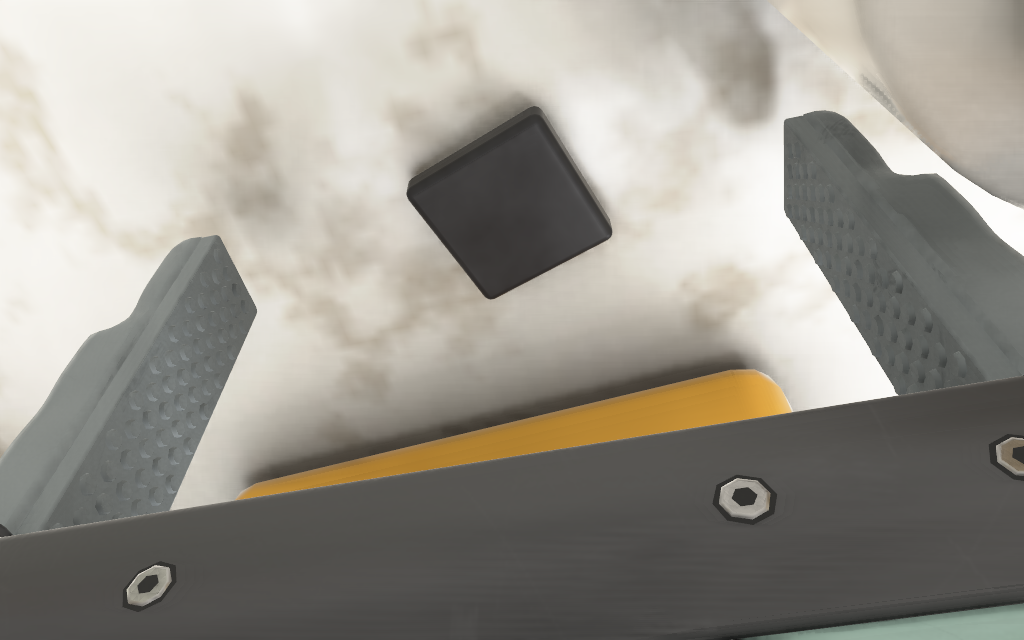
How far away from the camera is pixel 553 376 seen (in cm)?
20.2

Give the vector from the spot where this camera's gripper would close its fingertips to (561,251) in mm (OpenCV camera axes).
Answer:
(14, 4, 18)

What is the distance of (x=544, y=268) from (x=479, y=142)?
0.032 meters

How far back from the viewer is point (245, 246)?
0.177 m

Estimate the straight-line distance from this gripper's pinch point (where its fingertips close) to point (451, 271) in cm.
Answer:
3.4

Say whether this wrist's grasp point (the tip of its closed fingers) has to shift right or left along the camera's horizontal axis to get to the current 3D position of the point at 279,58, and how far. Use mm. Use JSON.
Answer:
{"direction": "left", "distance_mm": 44}

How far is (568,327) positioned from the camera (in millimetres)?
192

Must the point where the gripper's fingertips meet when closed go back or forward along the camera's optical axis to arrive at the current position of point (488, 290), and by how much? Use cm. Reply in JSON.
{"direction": "forward", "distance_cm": 2.4}

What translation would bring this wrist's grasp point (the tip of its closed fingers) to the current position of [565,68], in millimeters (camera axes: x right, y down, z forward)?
(13, -31, 2)

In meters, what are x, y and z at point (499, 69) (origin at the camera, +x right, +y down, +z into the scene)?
(-0.003, -0.051, 0.153)

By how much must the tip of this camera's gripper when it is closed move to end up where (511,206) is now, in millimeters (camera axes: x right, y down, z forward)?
(2, -5, 11)

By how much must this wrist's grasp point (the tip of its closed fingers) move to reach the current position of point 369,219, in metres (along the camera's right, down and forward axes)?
(-0.030, -0.003, 0.022)

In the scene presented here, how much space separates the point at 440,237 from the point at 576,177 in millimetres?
33

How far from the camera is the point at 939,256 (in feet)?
0.317

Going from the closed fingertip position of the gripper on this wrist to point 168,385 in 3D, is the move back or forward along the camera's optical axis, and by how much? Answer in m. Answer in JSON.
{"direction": "back", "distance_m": 0.027}

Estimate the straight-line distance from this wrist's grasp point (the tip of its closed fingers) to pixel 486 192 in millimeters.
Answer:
12

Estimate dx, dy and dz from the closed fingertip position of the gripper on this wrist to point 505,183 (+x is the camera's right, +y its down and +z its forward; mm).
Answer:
(1, -9, 8)

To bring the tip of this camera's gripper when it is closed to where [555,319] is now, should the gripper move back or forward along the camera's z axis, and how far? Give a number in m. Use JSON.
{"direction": "forward", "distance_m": 0.040}

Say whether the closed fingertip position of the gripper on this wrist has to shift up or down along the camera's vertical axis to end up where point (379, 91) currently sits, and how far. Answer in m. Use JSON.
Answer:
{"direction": "up", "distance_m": 0.027}

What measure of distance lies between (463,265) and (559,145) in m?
0.035
